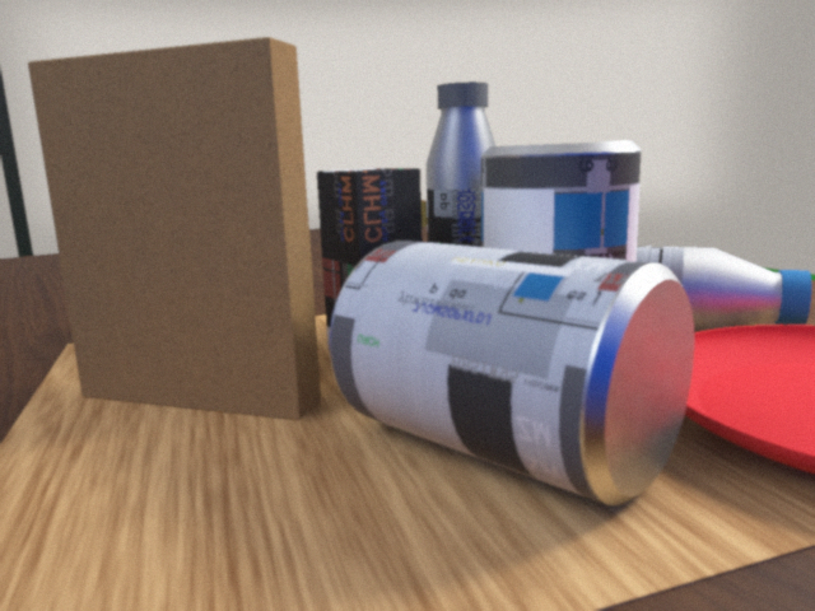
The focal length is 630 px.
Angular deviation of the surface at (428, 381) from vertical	1°
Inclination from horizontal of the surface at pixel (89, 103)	90°
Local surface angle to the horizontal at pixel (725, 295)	81°
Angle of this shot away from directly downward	77°
